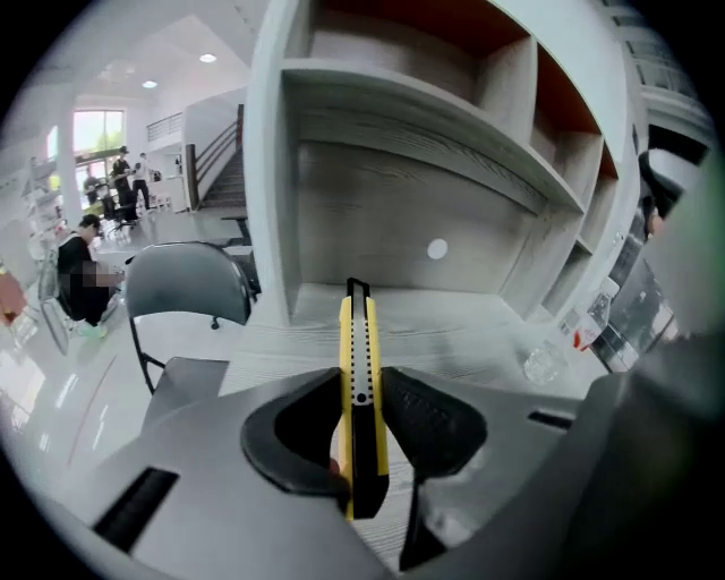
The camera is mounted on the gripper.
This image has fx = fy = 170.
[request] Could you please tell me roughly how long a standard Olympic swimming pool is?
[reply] A standard Olympic swimming pool is 50 metres long.
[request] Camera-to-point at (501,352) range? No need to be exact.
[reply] About 306 millimetres from the camera.
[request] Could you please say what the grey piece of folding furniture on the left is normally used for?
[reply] Sitting on
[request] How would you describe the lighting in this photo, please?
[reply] Bright indoor lighting
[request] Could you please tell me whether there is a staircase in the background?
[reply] Yes, there is a staircase in the background.
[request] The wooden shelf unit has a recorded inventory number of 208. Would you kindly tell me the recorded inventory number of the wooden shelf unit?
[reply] The recorded inventory number of the wooden shelf unit is 208.
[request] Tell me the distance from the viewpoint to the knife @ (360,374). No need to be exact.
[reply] Looks like 97 millimetres.
